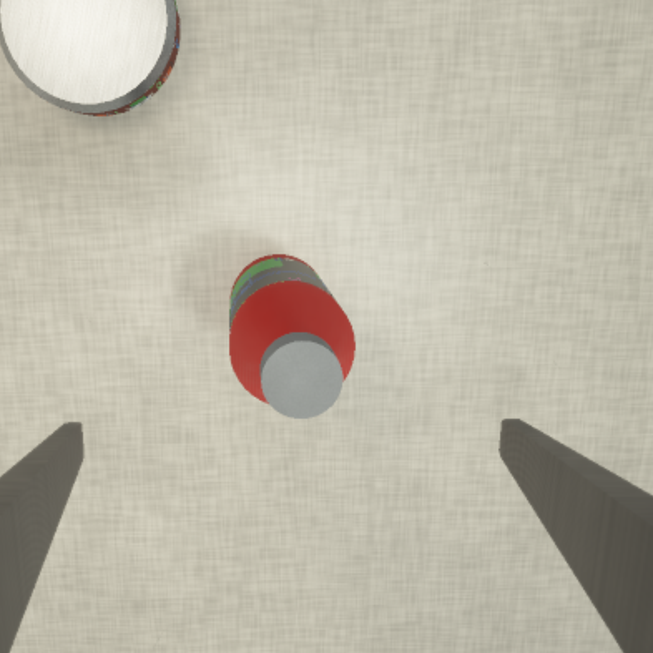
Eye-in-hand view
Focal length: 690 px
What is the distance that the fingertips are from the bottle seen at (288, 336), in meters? 0.11
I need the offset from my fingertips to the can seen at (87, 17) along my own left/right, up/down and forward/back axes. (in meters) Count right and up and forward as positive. (-0.08, 0.12, 0.21)
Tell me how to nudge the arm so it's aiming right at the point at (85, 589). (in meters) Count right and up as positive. (-0.11, -0.21)
